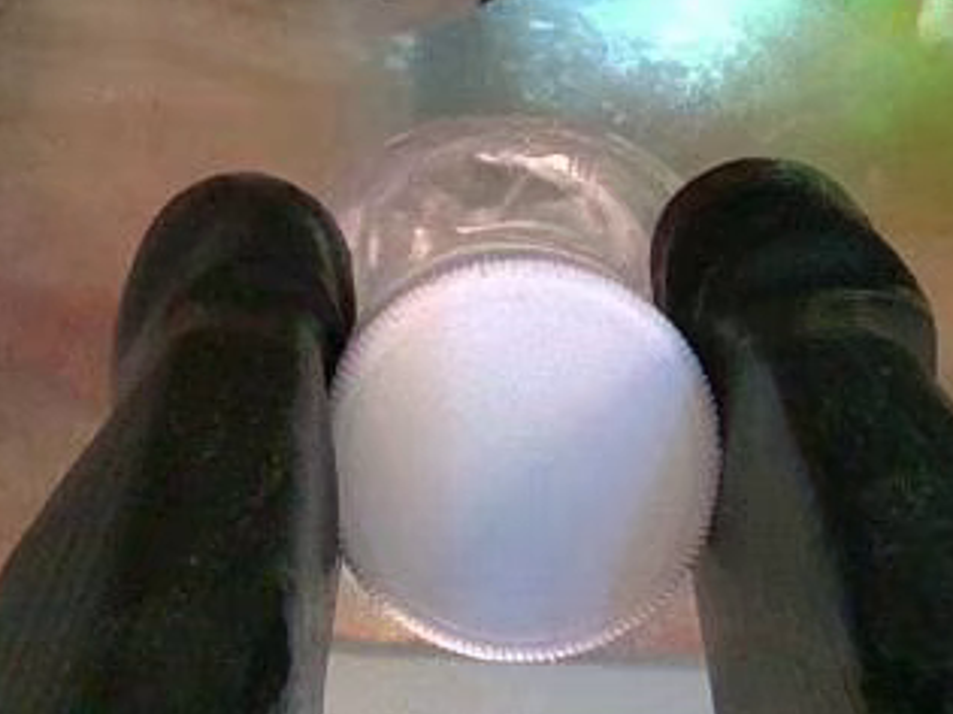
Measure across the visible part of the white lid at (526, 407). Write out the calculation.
Real size ≈ 2.7 cm
Endpoints: (526, 258), (526, 658)
Size in pixels = 658 - 258 = 400 px
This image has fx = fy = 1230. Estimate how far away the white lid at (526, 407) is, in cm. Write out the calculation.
Depth = focal length · real size / size in pixels = 1230 · 2.7 / 400 = 8.3 cm
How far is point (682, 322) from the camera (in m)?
0.093
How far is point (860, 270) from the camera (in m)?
0.089
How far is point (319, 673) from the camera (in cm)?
7.2
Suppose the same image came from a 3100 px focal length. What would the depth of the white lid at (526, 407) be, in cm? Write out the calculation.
Depth = focal length · real size / size in pixels = 3100 · 2.7 / 400 = 20.9 cm
